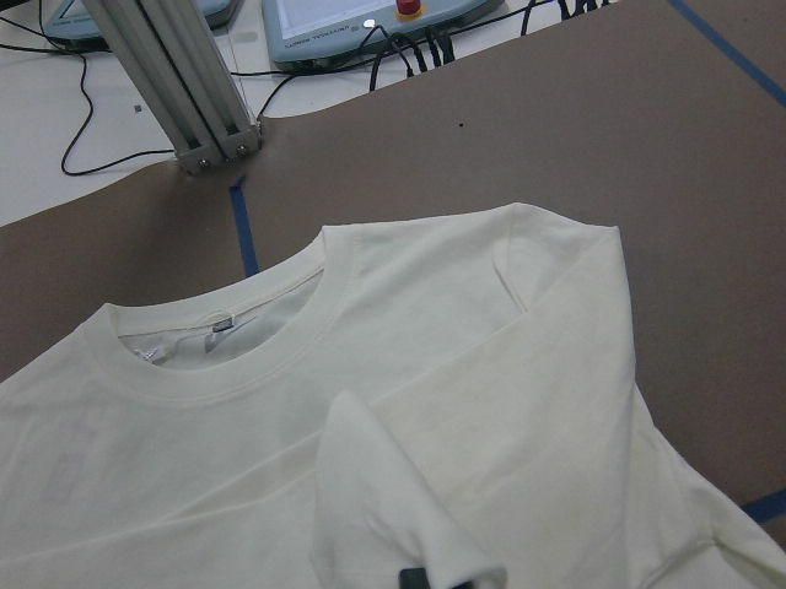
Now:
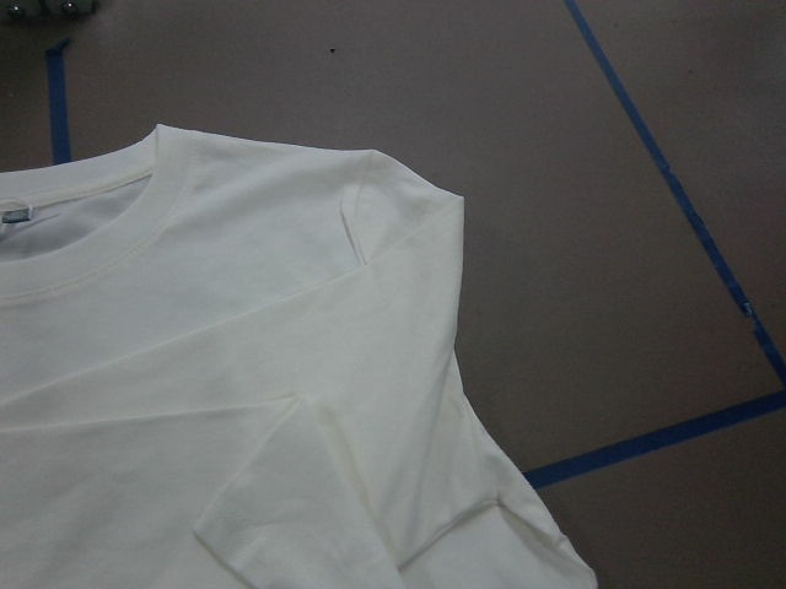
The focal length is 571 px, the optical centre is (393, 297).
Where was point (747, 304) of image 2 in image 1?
out of view
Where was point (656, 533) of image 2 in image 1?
out of view
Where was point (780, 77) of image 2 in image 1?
out of view
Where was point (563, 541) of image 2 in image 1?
out of view
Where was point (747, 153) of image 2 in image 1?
out of view
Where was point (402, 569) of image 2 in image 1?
out of view
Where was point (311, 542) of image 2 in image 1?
out of view
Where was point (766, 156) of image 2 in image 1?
out of view
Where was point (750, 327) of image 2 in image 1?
out of view
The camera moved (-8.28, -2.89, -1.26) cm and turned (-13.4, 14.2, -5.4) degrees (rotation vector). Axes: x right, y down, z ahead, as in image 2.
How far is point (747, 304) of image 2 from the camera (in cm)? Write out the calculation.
Same point in image 1: out of view, so can't triangulate
Depth by eye ~ 35.9 cm
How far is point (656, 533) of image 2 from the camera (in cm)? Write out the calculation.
Same point in image 1: out of view, so can't triangulate
Depth by eye ~ 30.7 cm
